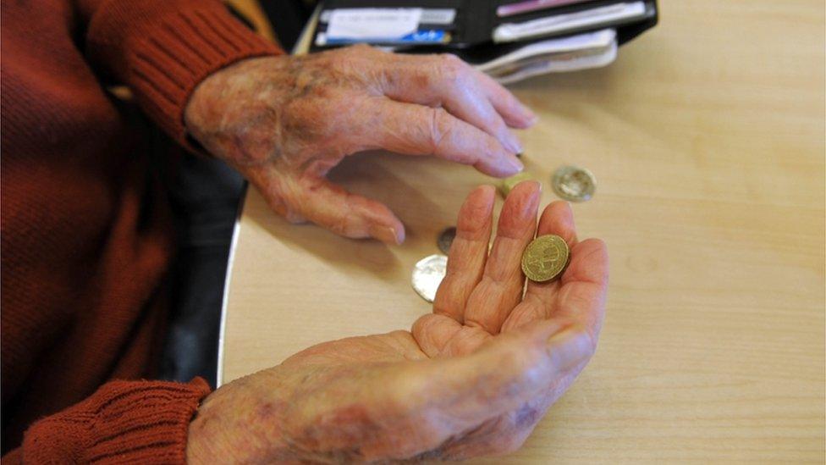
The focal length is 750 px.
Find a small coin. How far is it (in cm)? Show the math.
Pixel: (429, 275)
Edges: (421, 297), (438, 253)
Size in pixels = sqrt((438 - 421)^2 + (297 - 253)^2) = 47 px
Physical size ≈ 2.3 cm
Depth = focal length * physical size / size in pixels = 750 * 2.3 / 47 = 36.7 cm
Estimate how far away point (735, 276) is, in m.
0.354
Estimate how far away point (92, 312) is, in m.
0.389
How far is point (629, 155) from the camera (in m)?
0.395
